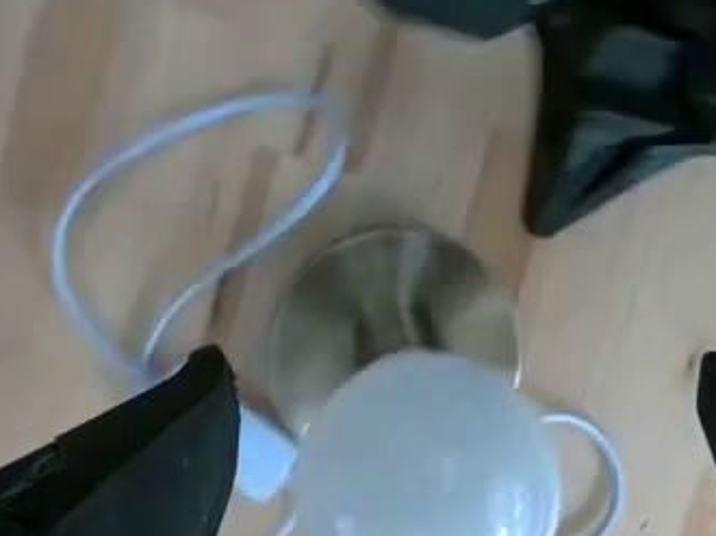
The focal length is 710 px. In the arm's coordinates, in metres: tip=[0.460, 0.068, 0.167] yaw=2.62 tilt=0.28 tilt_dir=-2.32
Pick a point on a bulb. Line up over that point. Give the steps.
Bulb: pixel (424, 493)
Spot straight below the gripper: (403, 270)
Offset right in the image ≈ -0.005 m (measured parallel to the ground, though from here the point appears right of the landing spot)
Offset up in the image ≈ -0.030 m
Image right, in the arm's axes = (cos(yaw), sin(yaw)) = (cos(2.62), sin(2.62)) = (-0.867, 0.498)
Image up, in the arm's axes = (-sin(yaw), cos(yaw)) = (-0.498, -0.867)
Move = offset right × image right + offset up × image up = -0.005 × (-0.867, 0.498) + (-0.030) × (-0.498, -0.867) = (0.019, 0.024) m
Goal = tip + move = (0.460, 0.068) + (0.019, 0.024) = (0.479, 0.092) m
Length of the move = √(0.019² + 0.024²) = 0.031 m
Lined up already (within 0.02 m)? 0.031 ≥ 0.02, so no
